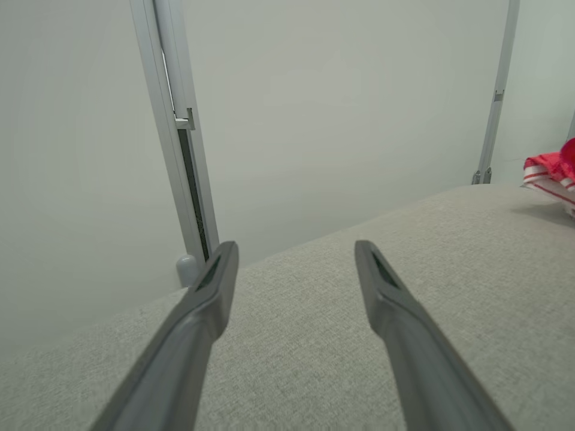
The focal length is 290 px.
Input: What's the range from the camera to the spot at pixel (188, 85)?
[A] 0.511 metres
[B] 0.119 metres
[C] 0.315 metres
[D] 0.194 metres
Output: [A] 0.511 metres
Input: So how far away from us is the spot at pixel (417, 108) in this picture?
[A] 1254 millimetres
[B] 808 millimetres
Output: [B] 808 millimetres
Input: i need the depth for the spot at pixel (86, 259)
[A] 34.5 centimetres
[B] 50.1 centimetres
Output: [B] 50.1 centimetres
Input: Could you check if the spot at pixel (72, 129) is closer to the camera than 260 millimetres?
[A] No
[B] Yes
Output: [A] No
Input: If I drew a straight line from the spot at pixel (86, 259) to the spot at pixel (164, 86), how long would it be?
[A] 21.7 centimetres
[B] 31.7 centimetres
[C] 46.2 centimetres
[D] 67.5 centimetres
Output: [B] 31.7 centimetres
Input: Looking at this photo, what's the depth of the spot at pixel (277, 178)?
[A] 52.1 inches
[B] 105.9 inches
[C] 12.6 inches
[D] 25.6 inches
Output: [D] 25.6 inches
